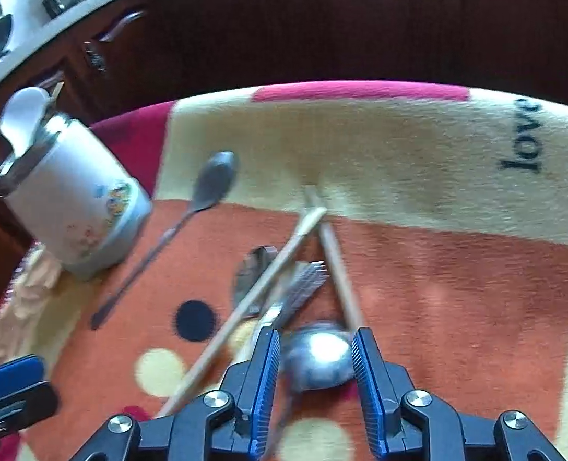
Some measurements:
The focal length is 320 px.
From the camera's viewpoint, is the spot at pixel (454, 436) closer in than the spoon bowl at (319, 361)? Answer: Yes
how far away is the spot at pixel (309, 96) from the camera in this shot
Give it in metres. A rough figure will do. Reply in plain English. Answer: The camera sees the spot at pixel (309, 96) at a depth of 0.22 m.
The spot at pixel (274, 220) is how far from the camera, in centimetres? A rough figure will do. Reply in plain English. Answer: From where the picture was taken, the spot at pixel (274, 220) is about 22 cm away.
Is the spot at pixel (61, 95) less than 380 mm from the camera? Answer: No
